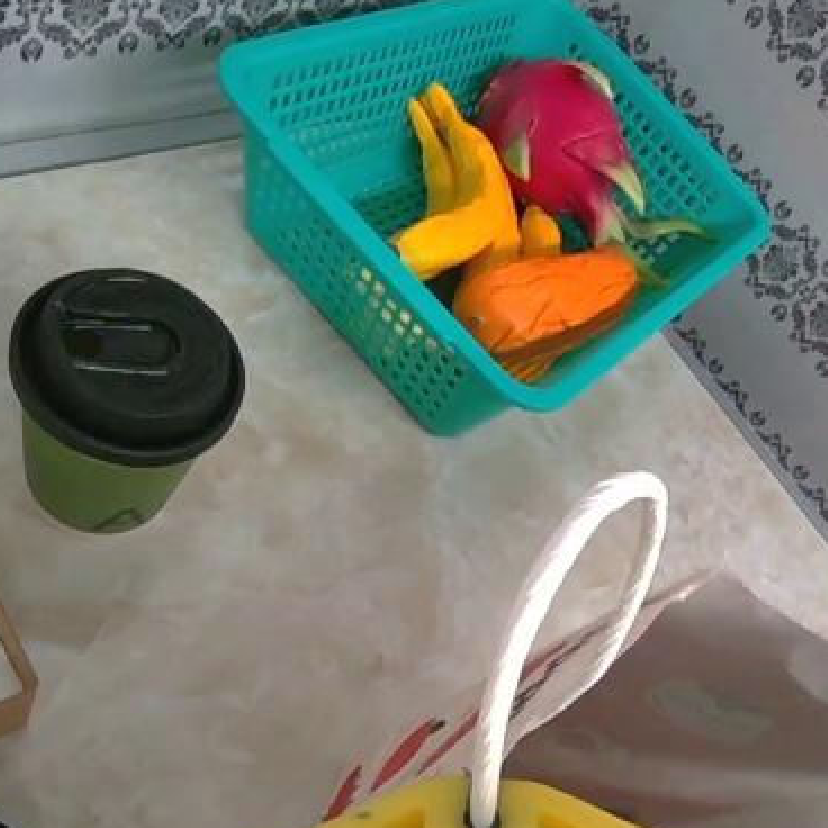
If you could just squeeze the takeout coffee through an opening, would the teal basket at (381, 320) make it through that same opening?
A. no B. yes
A.
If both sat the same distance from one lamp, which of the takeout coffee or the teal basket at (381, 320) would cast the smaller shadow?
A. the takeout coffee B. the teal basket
A.
